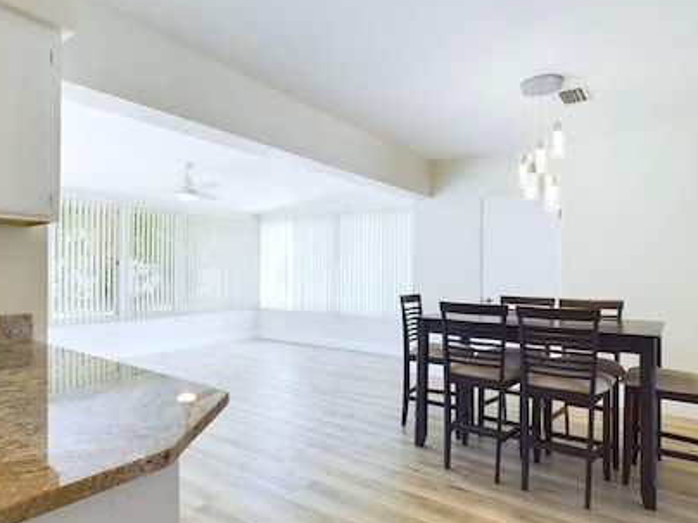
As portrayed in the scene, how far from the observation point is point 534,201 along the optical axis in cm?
516

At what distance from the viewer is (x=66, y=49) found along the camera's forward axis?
7.03 ft

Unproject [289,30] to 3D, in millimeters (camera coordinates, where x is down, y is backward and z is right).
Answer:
(-1260, -2624, -333)

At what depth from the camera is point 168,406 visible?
109 cm

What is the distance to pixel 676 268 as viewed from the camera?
4.37 metres

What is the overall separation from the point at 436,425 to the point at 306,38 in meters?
2.91

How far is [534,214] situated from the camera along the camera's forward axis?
519 cm

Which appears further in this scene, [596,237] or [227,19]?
[596,237]

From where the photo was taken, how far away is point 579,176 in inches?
188

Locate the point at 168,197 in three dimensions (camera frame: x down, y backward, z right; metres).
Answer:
(-0.93, -6.91, -2.64)

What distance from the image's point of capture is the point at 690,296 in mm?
4315

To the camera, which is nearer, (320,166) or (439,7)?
(439,7)

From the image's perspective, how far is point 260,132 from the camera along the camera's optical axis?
334 cm

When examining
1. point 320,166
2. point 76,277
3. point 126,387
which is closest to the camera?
point 126,387

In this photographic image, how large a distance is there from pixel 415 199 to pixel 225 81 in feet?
10.5

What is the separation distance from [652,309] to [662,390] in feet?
6.14

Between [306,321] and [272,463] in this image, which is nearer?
[272,463]

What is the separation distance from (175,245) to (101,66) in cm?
535

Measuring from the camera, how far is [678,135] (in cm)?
435

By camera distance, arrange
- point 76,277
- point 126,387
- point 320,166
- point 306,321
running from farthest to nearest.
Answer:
point 306,321 > point 76,277 > point 320,166 > point 126,387

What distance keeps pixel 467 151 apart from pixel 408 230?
2.05 m

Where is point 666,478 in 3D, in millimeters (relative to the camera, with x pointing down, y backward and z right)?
(1271, -3033, 1838)

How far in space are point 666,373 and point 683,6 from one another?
2.02 meters
